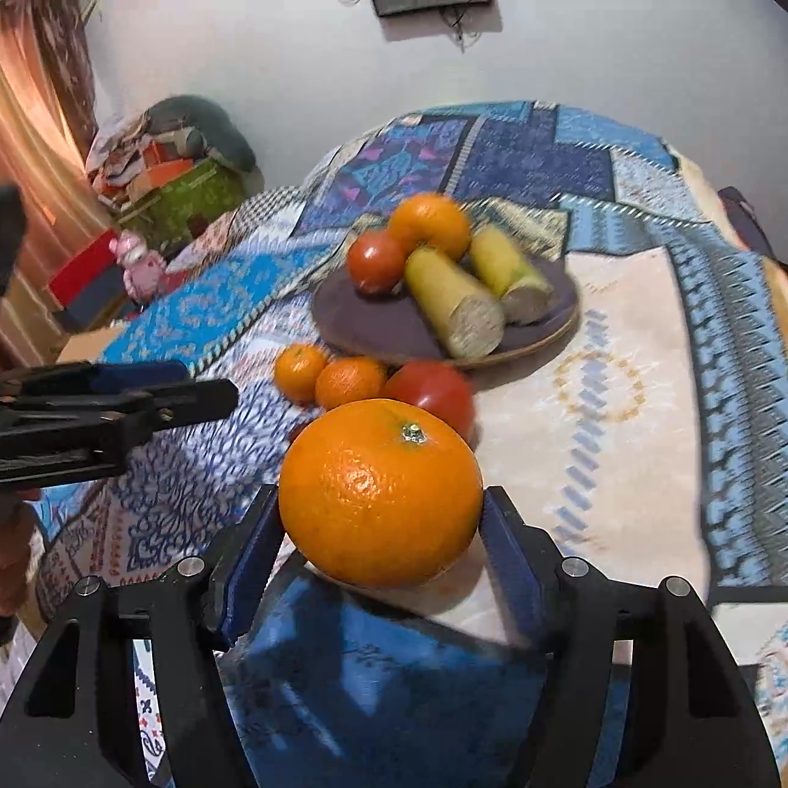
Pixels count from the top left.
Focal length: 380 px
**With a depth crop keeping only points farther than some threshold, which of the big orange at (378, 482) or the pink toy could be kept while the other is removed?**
the pink toy

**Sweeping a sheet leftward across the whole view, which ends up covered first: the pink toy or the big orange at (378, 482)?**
the big orange

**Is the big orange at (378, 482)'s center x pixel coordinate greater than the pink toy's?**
yes

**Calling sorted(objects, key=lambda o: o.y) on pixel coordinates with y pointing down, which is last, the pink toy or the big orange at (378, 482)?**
the big orange

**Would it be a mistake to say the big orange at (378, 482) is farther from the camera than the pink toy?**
yes

